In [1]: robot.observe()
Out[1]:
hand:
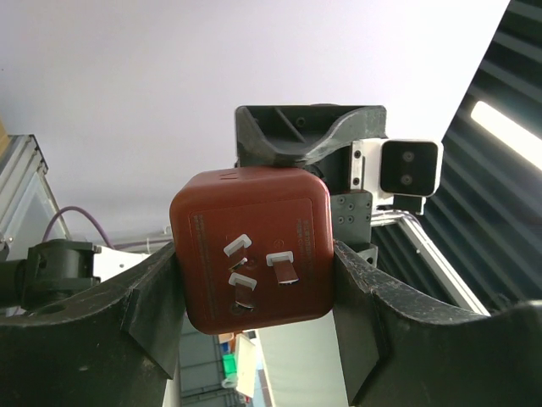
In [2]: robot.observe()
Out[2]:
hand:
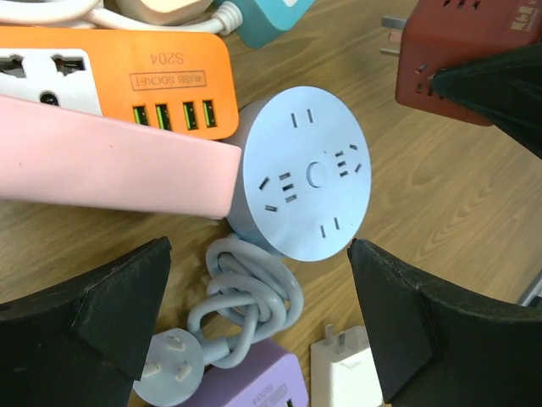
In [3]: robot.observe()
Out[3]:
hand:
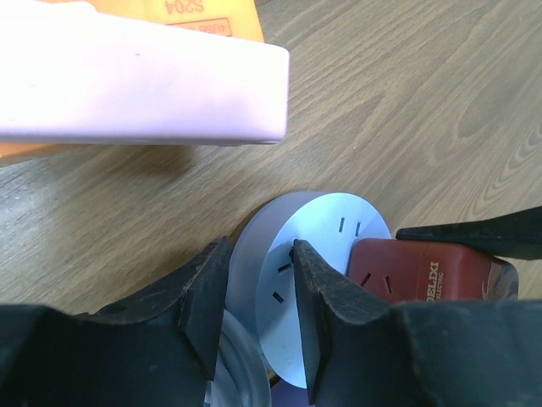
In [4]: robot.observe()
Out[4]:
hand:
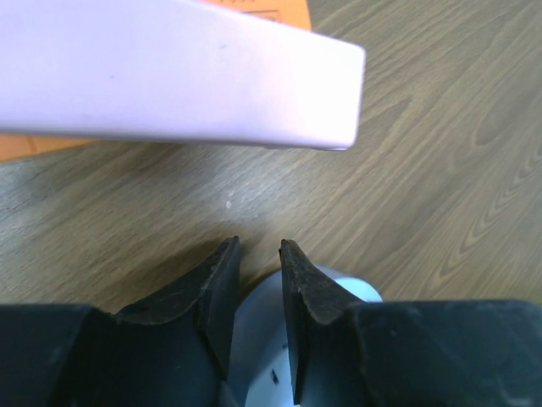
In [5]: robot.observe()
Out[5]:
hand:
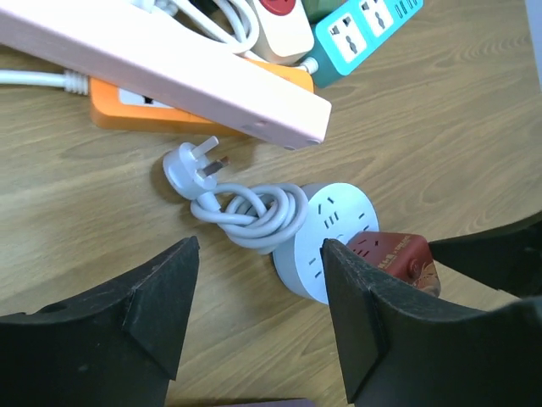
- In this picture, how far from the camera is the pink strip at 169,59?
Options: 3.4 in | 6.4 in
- 6.4 in
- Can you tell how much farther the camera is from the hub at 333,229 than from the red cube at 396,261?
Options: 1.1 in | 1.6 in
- 1.6 in
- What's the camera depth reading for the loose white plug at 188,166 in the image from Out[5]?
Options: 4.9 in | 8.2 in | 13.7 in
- 8.2 in
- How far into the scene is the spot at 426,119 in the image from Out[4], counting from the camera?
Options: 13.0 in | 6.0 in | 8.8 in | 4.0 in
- 8.8 in
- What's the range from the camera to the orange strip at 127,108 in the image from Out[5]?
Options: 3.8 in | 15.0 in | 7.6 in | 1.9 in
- 7.6 in
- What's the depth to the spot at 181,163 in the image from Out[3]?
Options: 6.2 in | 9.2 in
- 6.2 in
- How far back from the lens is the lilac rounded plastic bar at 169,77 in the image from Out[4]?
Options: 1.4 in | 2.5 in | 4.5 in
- 2.5 in
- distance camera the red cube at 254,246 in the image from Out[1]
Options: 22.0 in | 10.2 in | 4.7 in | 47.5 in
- 4.7 in
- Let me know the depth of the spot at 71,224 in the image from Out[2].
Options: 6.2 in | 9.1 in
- 6.2 in
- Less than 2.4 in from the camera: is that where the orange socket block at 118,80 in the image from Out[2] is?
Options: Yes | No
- No
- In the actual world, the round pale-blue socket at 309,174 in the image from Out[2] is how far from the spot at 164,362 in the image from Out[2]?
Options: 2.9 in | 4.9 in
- 4.9 in
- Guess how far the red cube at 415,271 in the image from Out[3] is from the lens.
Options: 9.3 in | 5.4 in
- 5.4 in
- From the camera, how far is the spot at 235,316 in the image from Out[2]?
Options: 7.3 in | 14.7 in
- 7.3 in
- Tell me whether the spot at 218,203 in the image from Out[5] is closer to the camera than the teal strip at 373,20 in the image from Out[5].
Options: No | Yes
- Yes
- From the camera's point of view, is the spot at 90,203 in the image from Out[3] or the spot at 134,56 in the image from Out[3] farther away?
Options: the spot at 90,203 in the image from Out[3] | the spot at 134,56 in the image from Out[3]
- the spot at 90,203 in the image from Out[3]
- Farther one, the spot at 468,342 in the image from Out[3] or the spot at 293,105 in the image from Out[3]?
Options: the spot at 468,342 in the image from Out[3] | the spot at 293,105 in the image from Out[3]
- the spot at 293,105 in the image from Out[3]
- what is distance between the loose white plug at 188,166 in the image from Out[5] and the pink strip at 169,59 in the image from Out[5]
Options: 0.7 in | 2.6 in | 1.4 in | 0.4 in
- 2.6 in
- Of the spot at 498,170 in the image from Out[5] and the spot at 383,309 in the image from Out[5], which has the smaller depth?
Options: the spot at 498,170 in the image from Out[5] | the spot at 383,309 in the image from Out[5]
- the spot at 383,309 in the image from Out[5]
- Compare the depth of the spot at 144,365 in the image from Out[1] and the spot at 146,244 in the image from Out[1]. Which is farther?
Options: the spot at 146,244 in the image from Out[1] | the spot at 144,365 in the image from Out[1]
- the spot at 146,244 in the image from Out[1]
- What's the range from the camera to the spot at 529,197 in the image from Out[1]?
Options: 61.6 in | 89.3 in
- 89.3 in
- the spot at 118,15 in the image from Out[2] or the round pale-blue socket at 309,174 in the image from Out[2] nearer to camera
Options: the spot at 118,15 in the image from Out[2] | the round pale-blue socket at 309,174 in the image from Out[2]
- the spot at 118,15 in the image from Out[2]
